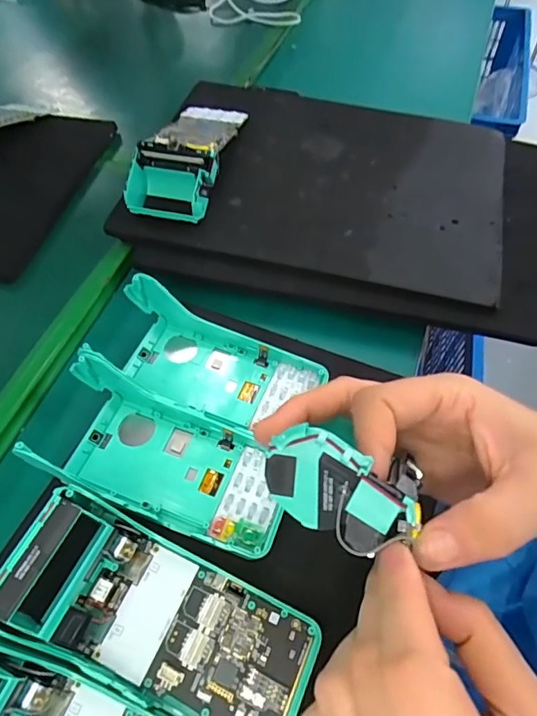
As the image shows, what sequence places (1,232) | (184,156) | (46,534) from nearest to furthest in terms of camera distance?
(46,534) → (184,156) → (1,232)

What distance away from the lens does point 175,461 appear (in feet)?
1.076

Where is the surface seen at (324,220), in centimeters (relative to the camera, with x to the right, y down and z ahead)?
(5.0, -12.2, 41.2)

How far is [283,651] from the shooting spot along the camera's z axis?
10.25 inches

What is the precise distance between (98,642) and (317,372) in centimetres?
22.3

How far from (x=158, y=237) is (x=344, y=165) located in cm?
19.7

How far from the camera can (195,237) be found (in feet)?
1.324

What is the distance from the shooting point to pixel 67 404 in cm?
37.4

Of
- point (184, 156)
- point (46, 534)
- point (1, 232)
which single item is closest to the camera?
point (46, 534)

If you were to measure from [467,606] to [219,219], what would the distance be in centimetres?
34.3

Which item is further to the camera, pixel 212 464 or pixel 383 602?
pixel 212 464

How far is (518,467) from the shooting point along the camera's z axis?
0.191 meters

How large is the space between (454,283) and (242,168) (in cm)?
22.5

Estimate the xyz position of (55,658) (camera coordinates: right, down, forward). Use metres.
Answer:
(-0.112, 0.158, 0.244)

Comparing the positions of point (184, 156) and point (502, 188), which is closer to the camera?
point (184, 156)

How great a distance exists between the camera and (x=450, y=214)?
421 millimetres

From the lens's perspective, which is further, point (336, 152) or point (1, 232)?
point (1, 232)

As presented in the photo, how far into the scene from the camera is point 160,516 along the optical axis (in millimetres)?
303

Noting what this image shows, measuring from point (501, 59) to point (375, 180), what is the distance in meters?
1.603

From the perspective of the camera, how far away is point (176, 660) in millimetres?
259

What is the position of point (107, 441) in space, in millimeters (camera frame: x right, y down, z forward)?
(-117, 61, 337)

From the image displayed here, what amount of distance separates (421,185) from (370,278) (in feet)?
0.422

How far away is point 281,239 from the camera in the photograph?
40.0 centimetres
